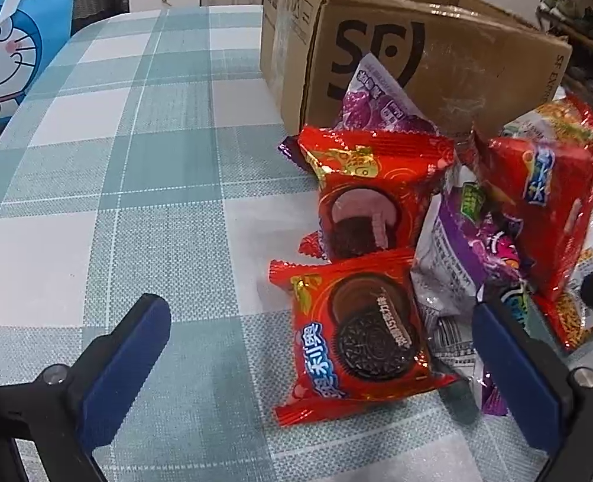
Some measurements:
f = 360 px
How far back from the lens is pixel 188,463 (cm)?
The depth is 14.7 centimeters.
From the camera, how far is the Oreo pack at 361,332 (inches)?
6.3 inches from the camera.
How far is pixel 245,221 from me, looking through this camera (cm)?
Approximately 25.1 centimeters.
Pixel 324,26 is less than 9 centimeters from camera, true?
no
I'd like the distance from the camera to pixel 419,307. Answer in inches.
6.7 inches, roughly.
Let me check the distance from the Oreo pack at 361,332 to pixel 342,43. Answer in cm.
Looks like 17.4 centimeters.
